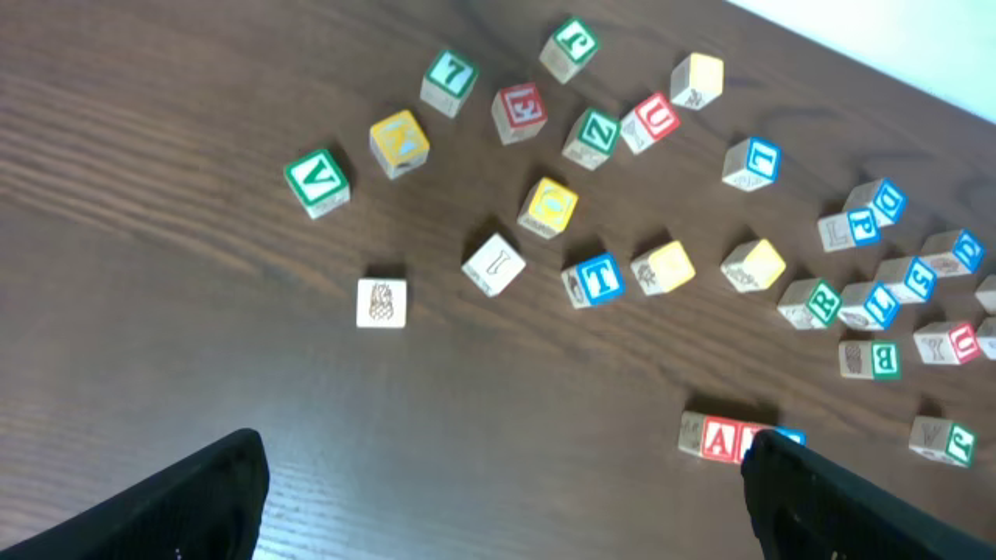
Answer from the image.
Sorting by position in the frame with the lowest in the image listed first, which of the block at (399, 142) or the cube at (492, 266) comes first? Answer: the cube
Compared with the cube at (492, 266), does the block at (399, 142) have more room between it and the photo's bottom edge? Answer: yes
